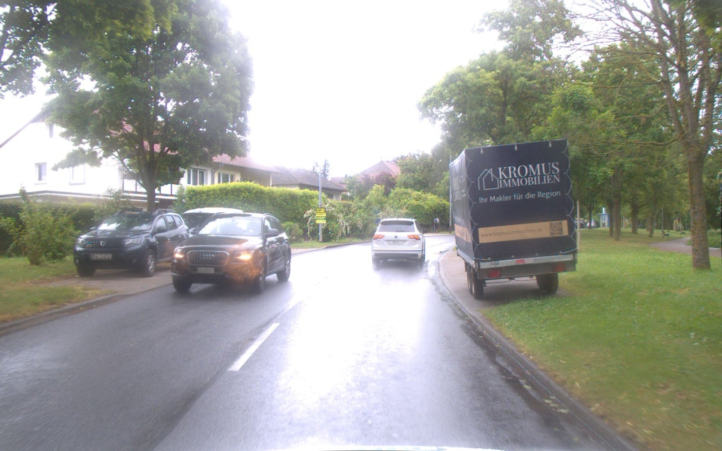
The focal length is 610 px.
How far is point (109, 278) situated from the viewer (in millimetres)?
14569

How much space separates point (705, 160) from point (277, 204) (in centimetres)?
2769

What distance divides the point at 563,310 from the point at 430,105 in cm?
2155

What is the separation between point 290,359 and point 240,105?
15.6 meters

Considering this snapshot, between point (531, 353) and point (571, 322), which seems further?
point (571, 322)

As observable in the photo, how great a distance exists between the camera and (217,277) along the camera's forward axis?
1274 cm

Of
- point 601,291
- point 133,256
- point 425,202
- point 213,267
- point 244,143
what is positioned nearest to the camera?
point 601,291

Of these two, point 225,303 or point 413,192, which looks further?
point 413,192

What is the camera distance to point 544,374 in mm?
6168

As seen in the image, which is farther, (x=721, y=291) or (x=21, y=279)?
(x=21, y=279)

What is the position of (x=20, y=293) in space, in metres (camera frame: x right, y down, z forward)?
(-6.25, 1.23, 10.93)

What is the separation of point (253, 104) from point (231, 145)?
182cm

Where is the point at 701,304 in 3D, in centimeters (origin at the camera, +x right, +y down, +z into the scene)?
(496, 116, 900)

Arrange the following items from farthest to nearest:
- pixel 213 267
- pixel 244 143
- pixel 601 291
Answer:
pixel 244 143 → pixel 213 267 → pixel 601 291

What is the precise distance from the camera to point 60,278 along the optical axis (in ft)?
47.4

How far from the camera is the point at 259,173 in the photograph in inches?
2226

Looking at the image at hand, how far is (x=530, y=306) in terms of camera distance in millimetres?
10118

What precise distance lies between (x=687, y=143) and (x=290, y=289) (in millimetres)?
9263

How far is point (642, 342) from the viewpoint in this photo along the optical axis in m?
6.84

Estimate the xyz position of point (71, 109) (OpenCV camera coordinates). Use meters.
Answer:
(-9.73, -3.53, 19.99)

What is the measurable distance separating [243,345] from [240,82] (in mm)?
16014

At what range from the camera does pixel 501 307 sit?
408 inches

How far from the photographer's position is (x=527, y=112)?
118 feet
